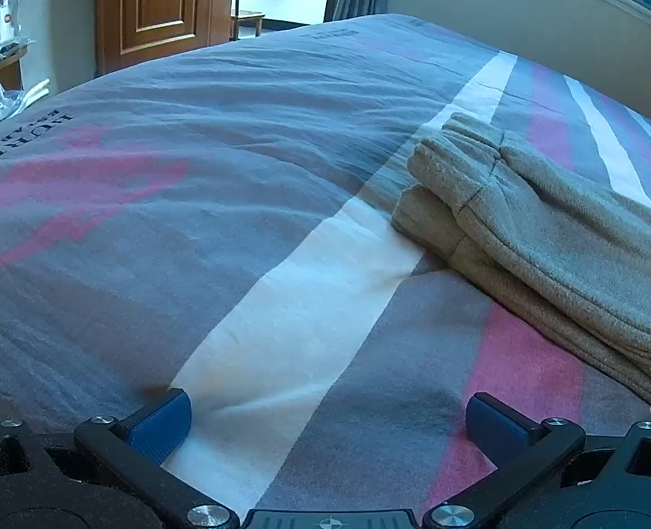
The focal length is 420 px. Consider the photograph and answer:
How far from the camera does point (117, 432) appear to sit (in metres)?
0.09

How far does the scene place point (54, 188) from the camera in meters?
0.19

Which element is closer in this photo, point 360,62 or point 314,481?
point 314,481

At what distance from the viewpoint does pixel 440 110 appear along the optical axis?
1.218 ft

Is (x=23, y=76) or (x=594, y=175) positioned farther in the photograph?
(x=23, y=76)

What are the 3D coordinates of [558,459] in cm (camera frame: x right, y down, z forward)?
(4.9, 4.0, 7.0)

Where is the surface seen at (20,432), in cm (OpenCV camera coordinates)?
(-7.1, 3.7, 7.2)

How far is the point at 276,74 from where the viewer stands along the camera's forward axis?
1.229 feet

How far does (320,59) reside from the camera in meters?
0.45

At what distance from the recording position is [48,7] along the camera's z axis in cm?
113.1

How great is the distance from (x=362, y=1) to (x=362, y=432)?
1.82 m

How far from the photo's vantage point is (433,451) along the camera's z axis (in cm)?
11.7

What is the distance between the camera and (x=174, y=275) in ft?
0.51

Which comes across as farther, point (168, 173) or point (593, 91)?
point (593, 91)

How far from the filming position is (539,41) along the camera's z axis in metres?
1.40

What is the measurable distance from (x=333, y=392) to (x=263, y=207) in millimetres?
104

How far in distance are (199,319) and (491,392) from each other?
0.11 metres

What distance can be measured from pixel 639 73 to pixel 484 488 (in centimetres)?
199.8

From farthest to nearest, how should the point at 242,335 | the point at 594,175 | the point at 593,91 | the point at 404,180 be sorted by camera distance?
the point at 593,91 > the point at 594,175 > the point at 404,180 > the point at 242,335

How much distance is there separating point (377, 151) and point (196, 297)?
0.17 m

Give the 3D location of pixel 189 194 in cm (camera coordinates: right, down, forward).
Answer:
(-6.8, -3.6, 20.0)

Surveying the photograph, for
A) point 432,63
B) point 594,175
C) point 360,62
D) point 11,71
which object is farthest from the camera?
point 11,71

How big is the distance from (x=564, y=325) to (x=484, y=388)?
5.5cm
